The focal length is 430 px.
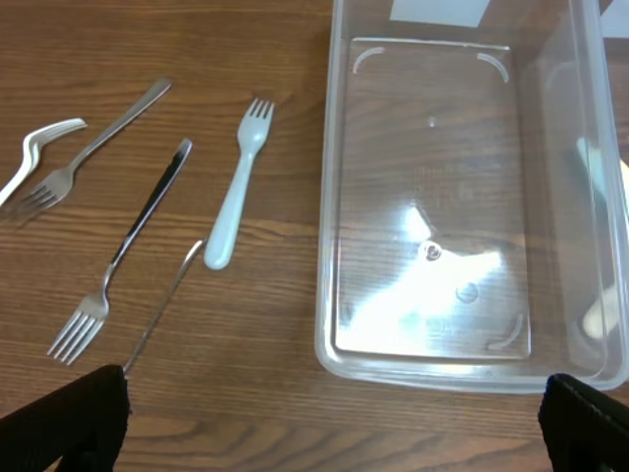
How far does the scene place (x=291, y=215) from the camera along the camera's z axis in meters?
0.36

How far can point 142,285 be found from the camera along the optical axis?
13.80 inches

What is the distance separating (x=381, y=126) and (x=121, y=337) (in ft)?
0.92

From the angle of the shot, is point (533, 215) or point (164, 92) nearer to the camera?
point (533, 215)

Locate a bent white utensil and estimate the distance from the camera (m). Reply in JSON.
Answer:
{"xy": [1, 197], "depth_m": 0.366}

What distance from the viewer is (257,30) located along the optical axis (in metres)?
0.41

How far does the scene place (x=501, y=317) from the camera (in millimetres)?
336

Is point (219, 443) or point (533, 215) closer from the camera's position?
point (219, 443)

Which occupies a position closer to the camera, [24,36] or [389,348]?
[389,348]

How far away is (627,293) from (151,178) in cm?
36.2

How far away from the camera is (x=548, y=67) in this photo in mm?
368

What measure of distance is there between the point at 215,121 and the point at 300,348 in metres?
0.21

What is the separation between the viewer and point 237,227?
1.174ft

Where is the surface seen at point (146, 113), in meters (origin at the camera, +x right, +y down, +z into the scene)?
(-0.151, -0.110, 0.391)

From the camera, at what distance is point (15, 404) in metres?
0.33

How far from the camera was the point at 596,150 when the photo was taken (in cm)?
27.4

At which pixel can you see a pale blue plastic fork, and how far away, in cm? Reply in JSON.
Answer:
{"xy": [237, 184], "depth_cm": 36.7}

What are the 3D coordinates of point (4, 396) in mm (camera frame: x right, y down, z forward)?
(-234, 121, 331)

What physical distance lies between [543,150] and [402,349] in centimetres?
21.9
